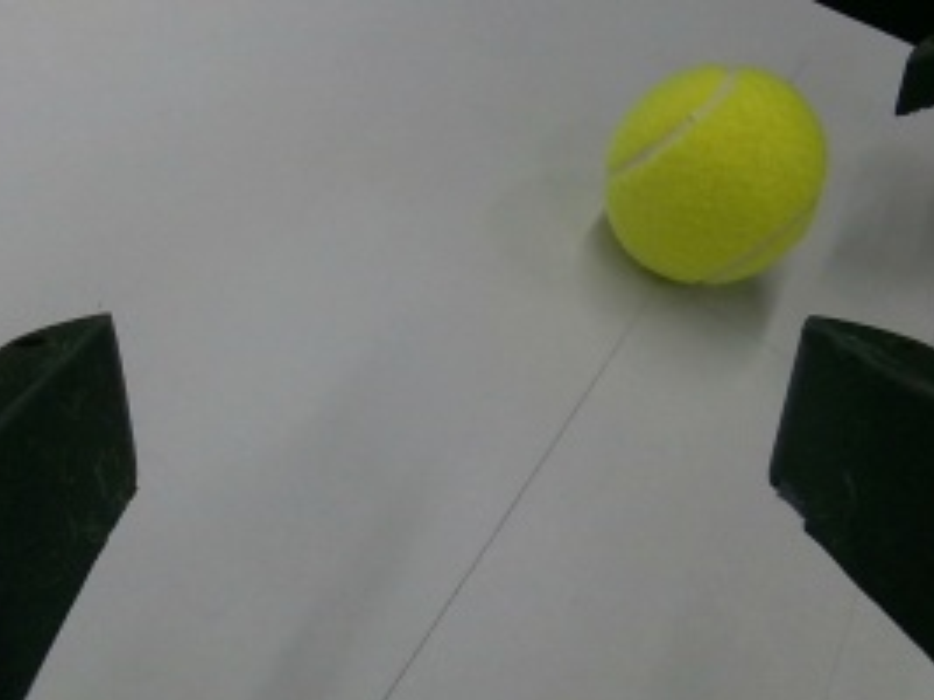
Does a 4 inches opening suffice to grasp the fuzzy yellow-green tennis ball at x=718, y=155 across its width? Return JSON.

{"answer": true}

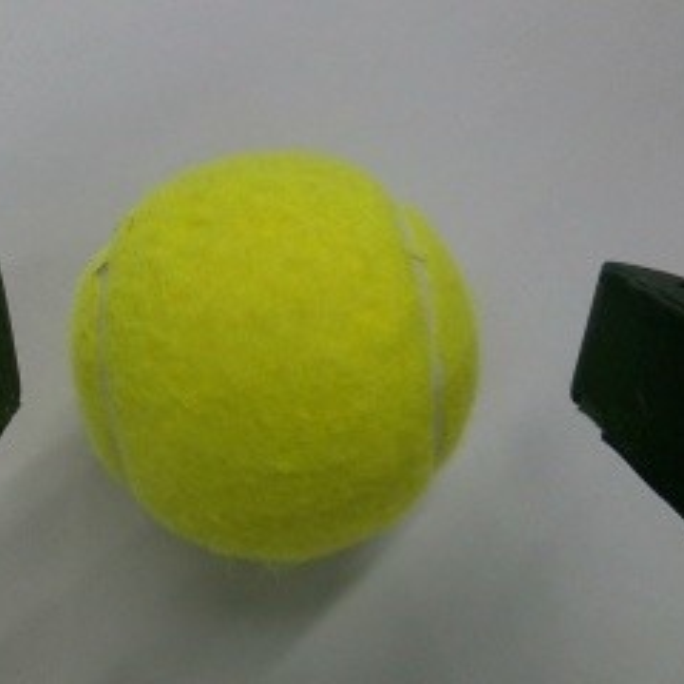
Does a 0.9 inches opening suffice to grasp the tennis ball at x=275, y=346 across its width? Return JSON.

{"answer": false}

